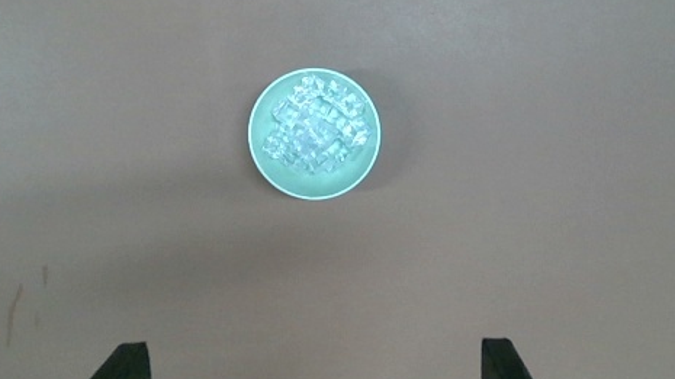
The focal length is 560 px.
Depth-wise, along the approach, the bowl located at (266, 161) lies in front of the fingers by forty-three centimetres.
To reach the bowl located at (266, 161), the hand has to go left.
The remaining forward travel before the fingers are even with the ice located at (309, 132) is forty-four centimetres.
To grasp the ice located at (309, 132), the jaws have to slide left.
